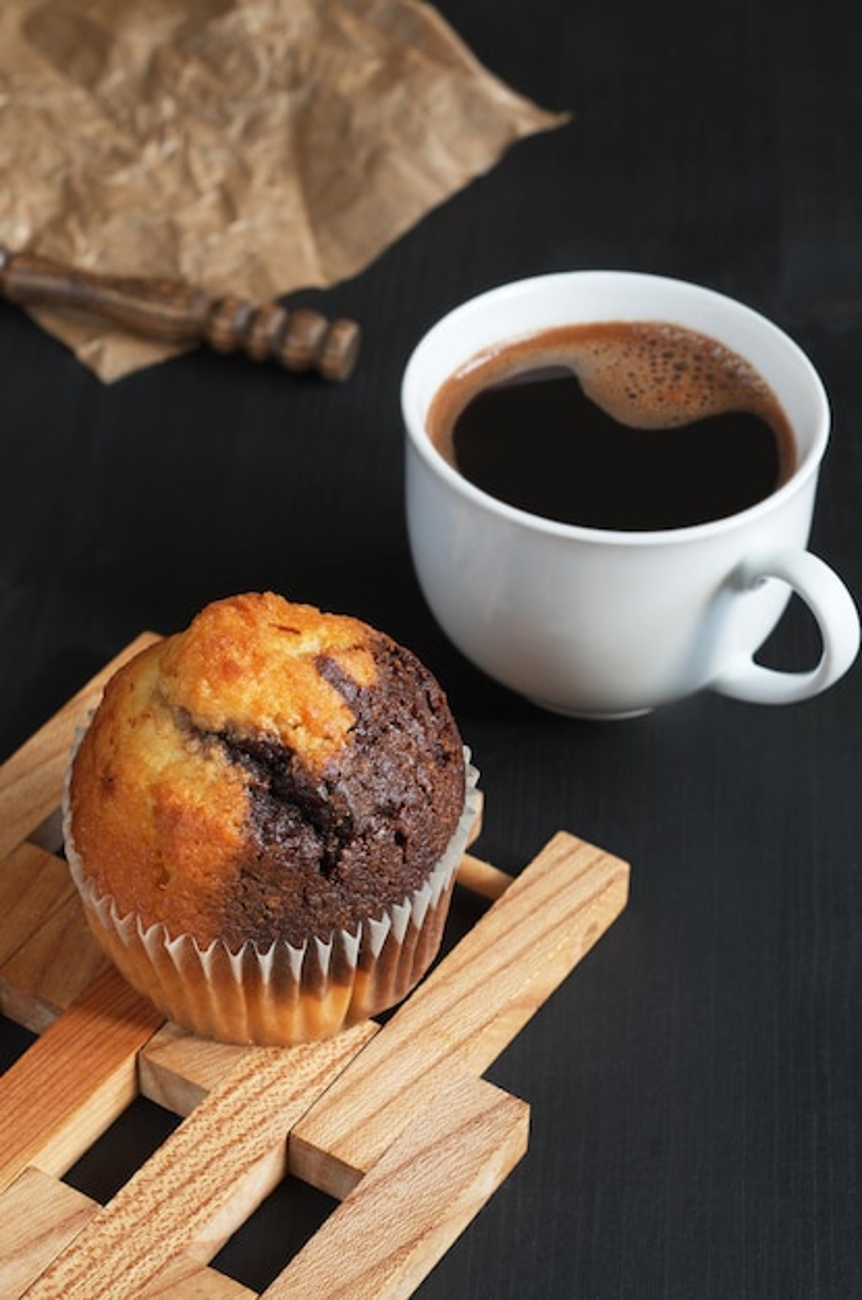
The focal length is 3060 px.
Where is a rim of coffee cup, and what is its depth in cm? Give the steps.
Pixel: (543, 320)
Edges: (406, 366), (825, 395)
Span in the image = sqrt((825 - 406)^2 + (395 - 366)^2) = 420 px
Actual span: about 8.4 cm
Distance from the camera = focal length * actual span / span in the image = 3060 * 8.4 / 420 = 61.2 cm
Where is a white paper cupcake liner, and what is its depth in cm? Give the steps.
Pixel: (281, 970)
Edges: (127, 979), (439, 941)
Span in the image = sqrt((439 - 127)^2 + (979 - 941)^2) = 314 px
Actual span: about 5.4 cm
Distance from the camera = focal length * actual span / span in the image = 3060 * 5.4 / 314 = 52.6 cm
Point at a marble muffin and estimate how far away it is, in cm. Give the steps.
Pixel: (268, 821)
Edges: (256, 1041), (281, 597)
Span in the image = sqrt((281 - 256)^2 + (1041 - 597)^2) = 445 px
Actual span: about 7.5 cm
Distance from the camera = focal length * actual span / span in the image = 3060 * 7.5 / 445 = 51.6 cm
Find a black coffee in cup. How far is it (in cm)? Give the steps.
Pixel: (615, 426)
Edges: (428, 414), (794, 443)
Span in the image = sqrt((794 - 428)^2 + (443 - 414)^2) = 367 px
Actual span: about 7.3 cm
Distance from the camera = focal length * actual span / span in the image = 3060 * 7.3 / 367 = 60.9 cm
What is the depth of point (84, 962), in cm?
55.4
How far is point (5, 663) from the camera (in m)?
0.64
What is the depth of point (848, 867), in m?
0.60
